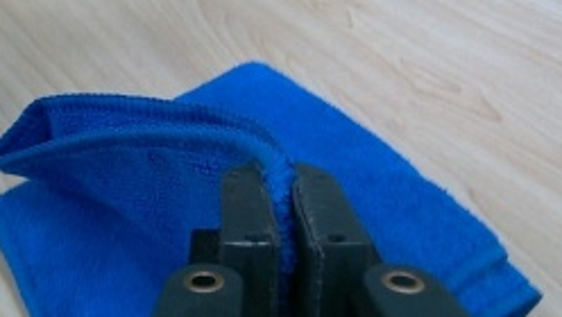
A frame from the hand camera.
- Estimate the distance from the camera to the spot at (282, 114). Use cm.
- 22.7 cm
- Tell me the distance from the viewpoint to the spot at (388, 139). Use cm.
- 24.1 cm
- Need the closer of the spot at (248, 1) and the spot at (347, 82) to the camera.
- The spot at (347, 82)
- Is the spot at (184, 315) more in the foreground than the spot at (309, 75)? Reply YES or NO.
- YES
- Range to the spot at (558, 157) (cm)?
- 24.1 cm
- how far away is the spot at (347, 82) from the spot at (282, 114)
Use cm.
- 5.6 cm
